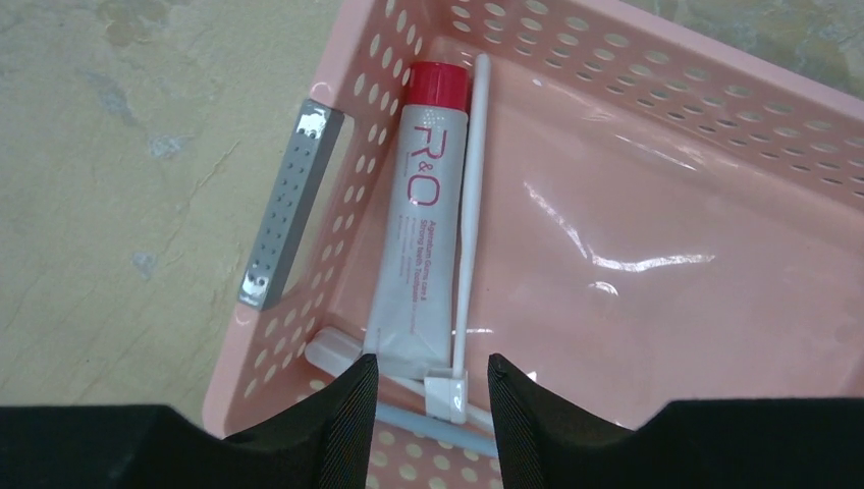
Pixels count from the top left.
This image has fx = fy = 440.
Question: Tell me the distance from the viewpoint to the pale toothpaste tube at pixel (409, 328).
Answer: around 0.230 meters

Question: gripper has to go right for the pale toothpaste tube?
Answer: no

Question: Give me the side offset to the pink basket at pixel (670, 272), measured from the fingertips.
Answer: 0.122 meters right

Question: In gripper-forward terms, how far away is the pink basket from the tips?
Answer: around 0.075 meters

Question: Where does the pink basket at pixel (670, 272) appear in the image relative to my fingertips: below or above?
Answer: above

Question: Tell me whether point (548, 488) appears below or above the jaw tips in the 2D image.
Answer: below

